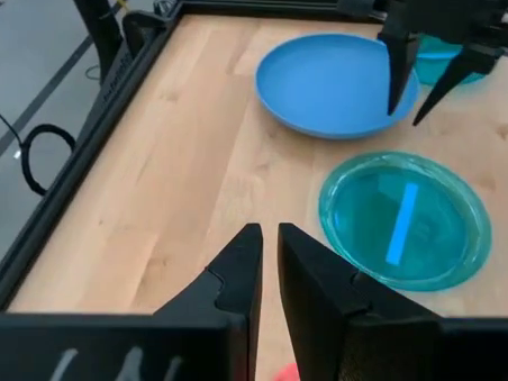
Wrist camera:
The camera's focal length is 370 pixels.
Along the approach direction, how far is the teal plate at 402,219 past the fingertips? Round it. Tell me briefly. Roughly 23 centimetres ahead of the tips.
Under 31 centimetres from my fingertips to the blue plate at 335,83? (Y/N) N
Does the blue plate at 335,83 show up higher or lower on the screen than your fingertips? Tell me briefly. The blue plate at 335,83 is higher in the photo.
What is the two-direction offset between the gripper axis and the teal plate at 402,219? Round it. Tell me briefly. It's 15 centimetres right and 10 centimetres down.
